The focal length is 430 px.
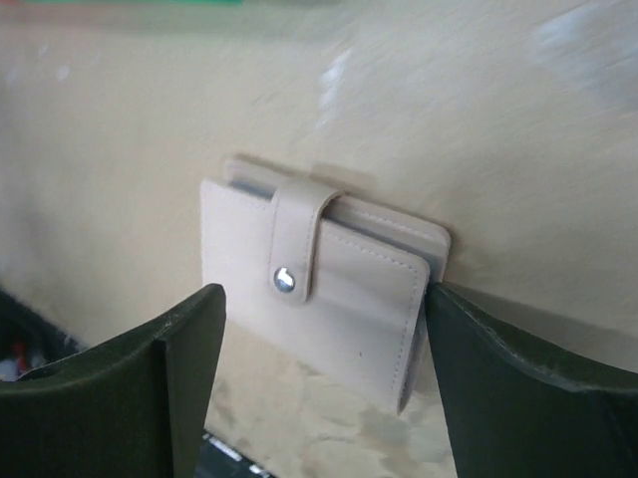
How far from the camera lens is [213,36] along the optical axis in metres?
0.17

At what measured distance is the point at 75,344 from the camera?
39.4cm

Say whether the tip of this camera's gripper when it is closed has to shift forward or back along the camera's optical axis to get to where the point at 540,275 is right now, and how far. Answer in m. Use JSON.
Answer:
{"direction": "back", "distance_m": 0.020}

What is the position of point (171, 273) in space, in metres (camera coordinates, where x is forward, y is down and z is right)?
(0.256, 0.020, -0.086)

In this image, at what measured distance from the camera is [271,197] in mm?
172

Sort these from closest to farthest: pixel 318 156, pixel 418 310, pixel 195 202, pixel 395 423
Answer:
pixel 418 310 → pixel 318 156 → pixel 395 423 → pixel 195 202

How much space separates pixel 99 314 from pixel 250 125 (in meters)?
0.24

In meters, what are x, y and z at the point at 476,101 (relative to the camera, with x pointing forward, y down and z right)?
(0.124, -0.040, 0.045)

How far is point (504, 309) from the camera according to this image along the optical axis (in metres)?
0.14

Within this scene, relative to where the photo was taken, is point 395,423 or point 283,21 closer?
point 283,21

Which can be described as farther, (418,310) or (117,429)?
(418,310)

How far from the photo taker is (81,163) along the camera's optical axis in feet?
0.90

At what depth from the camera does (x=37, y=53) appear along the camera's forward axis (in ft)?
0.86

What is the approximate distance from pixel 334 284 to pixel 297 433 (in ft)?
0.40

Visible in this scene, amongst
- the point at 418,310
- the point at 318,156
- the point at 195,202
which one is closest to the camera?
the point at 418,310

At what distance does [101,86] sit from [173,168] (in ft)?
0.21

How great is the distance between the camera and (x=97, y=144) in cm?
25.7

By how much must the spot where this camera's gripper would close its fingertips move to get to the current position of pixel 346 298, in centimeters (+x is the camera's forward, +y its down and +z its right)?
(0.8, 0.4, 0.8)

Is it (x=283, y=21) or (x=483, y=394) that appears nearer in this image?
(x=483, y=394)

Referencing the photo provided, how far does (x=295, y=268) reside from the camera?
0.16 m

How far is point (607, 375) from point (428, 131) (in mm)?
88

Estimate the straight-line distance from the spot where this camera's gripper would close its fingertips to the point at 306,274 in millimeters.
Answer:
15

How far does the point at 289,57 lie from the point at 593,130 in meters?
0.10

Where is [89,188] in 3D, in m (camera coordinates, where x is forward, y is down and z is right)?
(0.281, -0.032, -0.147)

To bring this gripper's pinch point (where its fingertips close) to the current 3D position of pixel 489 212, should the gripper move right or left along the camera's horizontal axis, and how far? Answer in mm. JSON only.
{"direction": "right", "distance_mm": 51}

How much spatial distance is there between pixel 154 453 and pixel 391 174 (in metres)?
0.11

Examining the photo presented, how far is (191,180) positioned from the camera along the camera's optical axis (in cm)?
21.5
